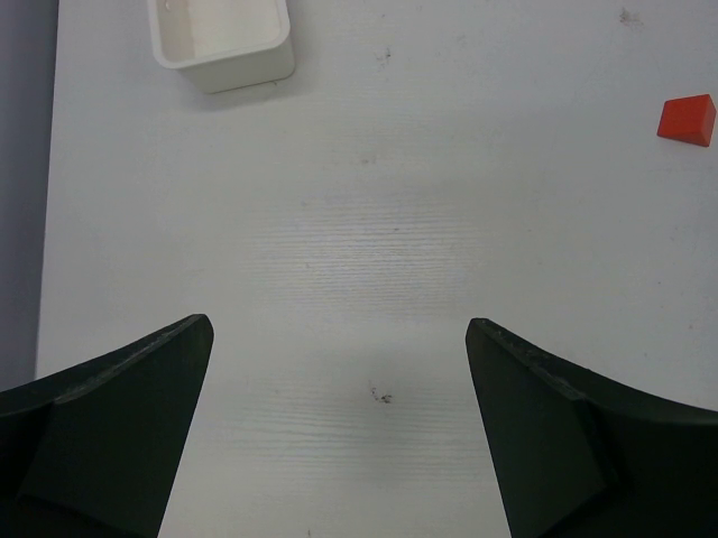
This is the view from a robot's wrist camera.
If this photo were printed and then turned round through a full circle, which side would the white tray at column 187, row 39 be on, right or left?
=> left
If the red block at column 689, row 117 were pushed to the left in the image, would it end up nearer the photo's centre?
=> yes
